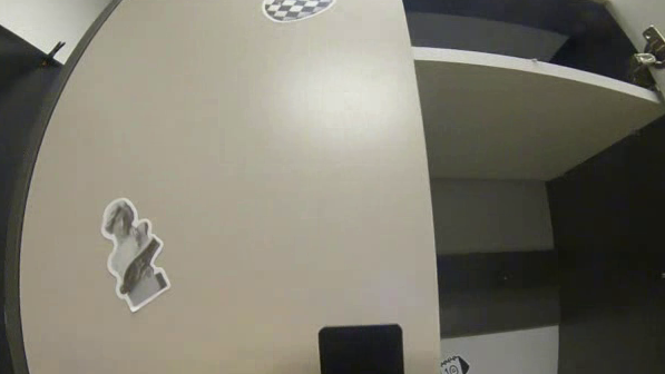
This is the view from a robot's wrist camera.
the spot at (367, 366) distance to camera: 10.0 cm
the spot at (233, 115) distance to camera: 17.4 cm
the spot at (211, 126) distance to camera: 17.3 cm
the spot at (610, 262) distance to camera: 28.8 cm
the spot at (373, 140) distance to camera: 16.3 cm
